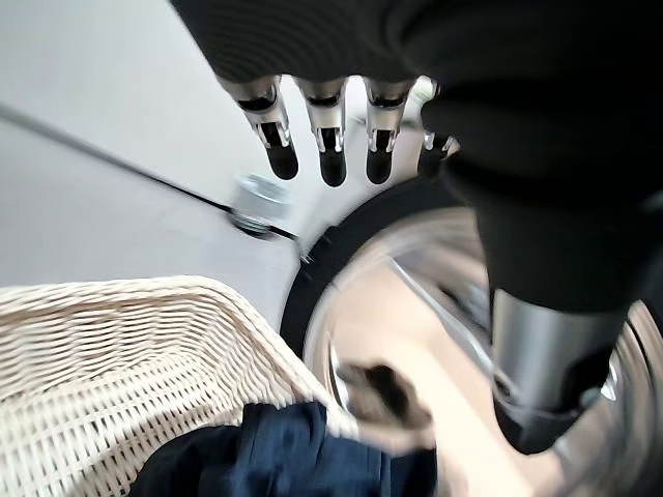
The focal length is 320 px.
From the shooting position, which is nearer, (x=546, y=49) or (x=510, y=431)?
(x=546, y=49)

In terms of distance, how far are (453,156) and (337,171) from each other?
13.1 centimetres

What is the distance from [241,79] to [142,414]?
0.263 m

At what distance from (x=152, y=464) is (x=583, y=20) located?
23.6cm

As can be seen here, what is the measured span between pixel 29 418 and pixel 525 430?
291 mm

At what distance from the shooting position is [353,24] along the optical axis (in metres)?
0.062

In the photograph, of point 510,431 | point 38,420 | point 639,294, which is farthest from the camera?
point 38,420

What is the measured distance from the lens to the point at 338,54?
0.070m

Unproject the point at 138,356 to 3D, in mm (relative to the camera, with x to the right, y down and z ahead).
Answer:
(-169, 76, 275)

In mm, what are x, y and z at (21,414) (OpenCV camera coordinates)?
(-210, 98, 213)

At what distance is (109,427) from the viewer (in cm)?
23.4

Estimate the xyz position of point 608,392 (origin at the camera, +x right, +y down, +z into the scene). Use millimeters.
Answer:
(234, 109, 281)

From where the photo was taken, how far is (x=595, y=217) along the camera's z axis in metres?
0.052

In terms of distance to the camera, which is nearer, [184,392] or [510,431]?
[510,431]

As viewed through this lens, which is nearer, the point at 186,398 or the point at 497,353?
the point at 497,353

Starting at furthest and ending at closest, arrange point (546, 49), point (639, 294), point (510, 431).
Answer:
point (510, 431) > point (639, 294) > point (546, 49)

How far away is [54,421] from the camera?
0.220m

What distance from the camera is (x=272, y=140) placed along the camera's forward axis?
6.03 inches

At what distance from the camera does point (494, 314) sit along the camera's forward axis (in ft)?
0.257

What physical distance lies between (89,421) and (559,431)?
283mm

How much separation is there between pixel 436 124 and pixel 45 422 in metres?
0.297

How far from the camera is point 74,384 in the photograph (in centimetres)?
24.2

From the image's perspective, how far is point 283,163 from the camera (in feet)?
0.561
